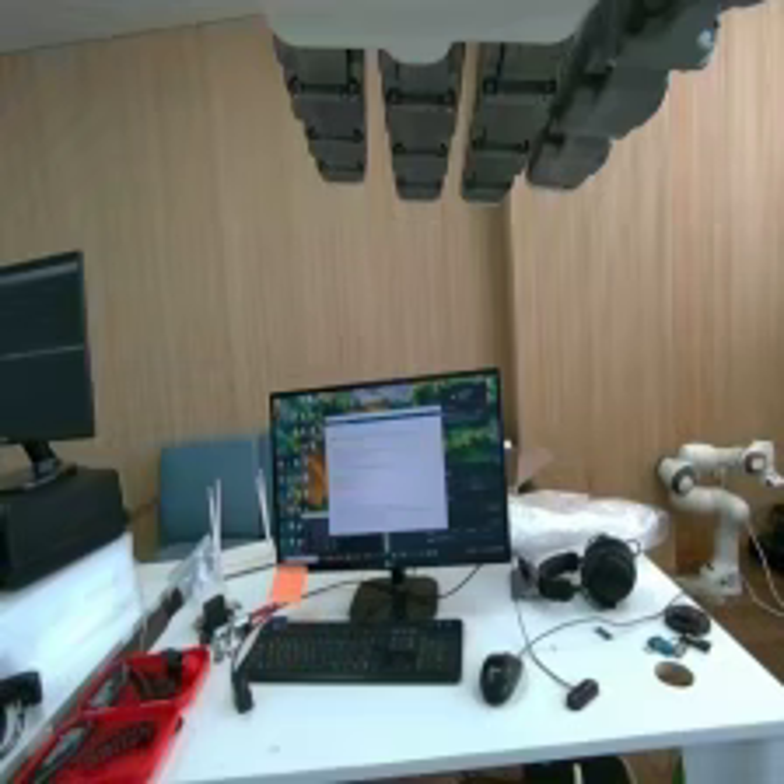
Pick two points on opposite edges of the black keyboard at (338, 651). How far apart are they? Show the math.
True span ~ 43.5 cm
Edges: (250, 651), (460, 651)
Span in pixels = 460 - 250 = 210 px
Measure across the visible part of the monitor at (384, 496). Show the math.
True span ~ 54.0 cm
Edges: (274, 504), (504, 489)
Span in pixels = sqrt((504 - 274)**2 + (504 - 489)**2) = 230 px
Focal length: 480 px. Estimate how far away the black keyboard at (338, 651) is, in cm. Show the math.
Distance from the camera = focal length * true span / span in pixels = 480 * 43.5 / 210 = 99.4 cm
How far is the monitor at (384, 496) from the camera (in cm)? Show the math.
Distance from the camera = focal length * true span / span in pixels = 480 * 54.0 / 230 = 112.7 cm
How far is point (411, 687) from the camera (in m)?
0.873
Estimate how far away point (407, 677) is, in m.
0.884
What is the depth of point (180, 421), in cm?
293.9
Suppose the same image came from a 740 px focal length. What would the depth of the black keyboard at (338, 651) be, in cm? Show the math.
Distance from the camera = focal length * true span / span in pixels = 740 * 43.5 / 210 = 153.3 cm
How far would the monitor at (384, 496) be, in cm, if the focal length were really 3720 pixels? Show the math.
Distance from the camera = focal length * true span / span in pixels = 3720 * 54.0 / 230 = 873.4 cm
